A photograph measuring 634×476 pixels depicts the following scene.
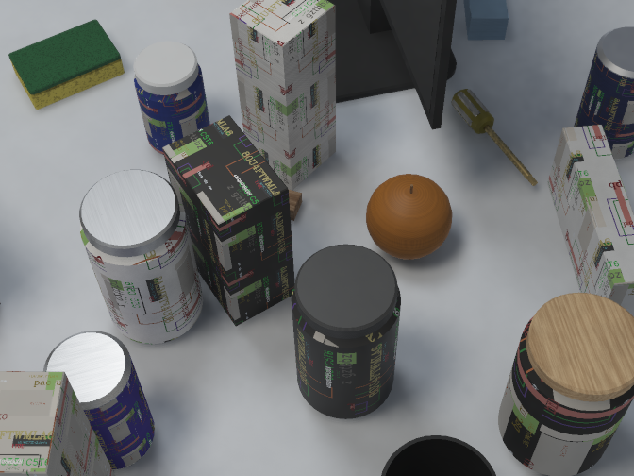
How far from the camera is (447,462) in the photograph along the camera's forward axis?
0.76 meters

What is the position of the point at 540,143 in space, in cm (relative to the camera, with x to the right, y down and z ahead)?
(22.5, -9.6, 100.7)

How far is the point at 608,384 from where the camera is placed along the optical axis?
2.262ft

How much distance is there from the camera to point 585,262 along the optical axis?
0.88 metres

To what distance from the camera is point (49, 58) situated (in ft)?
3.45

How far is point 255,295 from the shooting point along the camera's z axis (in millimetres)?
870

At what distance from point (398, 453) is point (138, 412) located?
204 millimetres

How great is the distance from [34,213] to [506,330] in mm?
464

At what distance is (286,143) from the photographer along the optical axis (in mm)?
922

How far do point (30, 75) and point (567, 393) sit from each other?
648 mm

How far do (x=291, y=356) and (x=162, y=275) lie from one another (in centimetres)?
14.6

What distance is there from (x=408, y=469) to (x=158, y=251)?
0.838 ft

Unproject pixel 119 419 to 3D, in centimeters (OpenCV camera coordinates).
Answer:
(-15.0, 13.7, 74.9)

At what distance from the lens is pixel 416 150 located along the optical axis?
3.296 feet

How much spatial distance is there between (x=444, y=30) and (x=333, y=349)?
262mm

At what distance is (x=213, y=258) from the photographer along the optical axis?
2.742 ft

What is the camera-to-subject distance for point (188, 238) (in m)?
0.81

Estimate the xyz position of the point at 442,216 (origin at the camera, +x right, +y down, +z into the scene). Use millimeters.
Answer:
(111, -19, 884)
